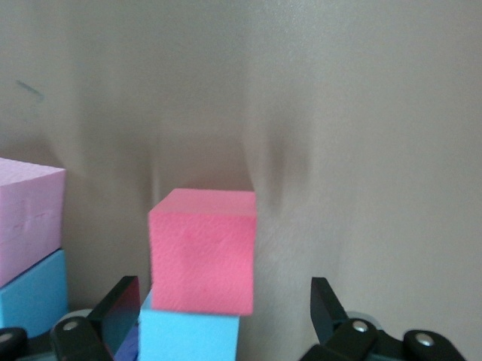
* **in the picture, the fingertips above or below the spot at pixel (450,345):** above
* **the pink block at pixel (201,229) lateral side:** left
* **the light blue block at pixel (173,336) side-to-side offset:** 1 in left
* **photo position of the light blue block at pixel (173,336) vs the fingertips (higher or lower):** lower
